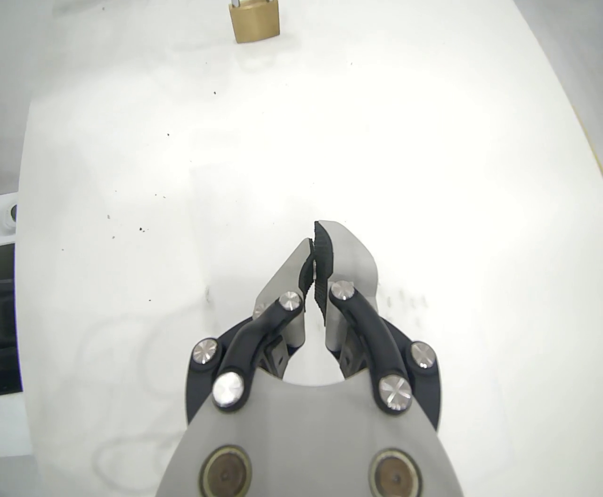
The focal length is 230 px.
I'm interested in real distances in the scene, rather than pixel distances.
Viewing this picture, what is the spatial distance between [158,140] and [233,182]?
0.252 feet

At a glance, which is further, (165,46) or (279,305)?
(165,46)

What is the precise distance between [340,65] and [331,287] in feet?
0.741

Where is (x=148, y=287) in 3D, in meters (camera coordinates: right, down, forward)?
(-0.112, 0.037, 0.160)

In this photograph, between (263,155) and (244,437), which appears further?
(263,155)

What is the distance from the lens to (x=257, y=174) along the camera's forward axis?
18.3cm

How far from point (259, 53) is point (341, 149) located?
0.420 ft

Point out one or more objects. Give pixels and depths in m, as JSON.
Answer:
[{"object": "padlock", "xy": [255, 20], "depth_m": 0.195}]

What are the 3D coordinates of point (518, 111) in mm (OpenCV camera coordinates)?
(226, -130, 216)

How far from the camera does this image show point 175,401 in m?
0.145

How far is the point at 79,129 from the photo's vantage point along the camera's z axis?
0.185 metres

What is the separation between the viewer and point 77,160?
7.03 inches

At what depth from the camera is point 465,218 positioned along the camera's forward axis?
7.32 inches

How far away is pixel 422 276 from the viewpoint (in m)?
0.173

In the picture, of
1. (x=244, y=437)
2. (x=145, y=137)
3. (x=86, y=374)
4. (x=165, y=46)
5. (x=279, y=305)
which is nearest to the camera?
(x=244, y=437)

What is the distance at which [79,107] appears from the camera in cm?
18.9

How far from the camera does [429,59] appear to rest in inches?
8.72

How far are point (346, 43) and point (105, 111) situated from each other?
240 millimetres
